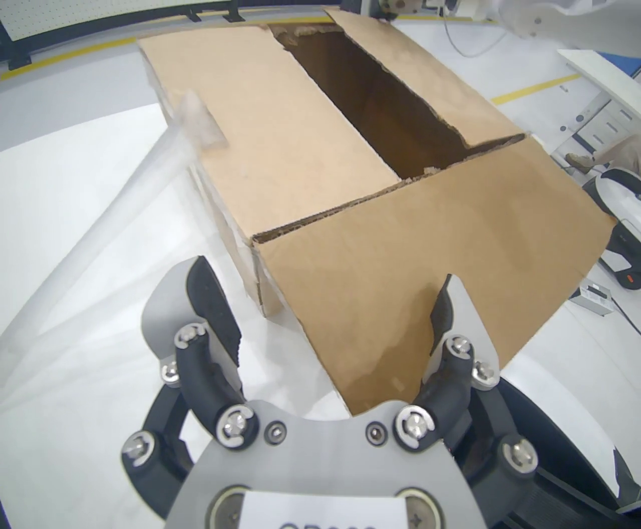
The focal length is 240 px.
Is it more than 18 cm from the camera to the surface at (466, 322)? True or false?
False
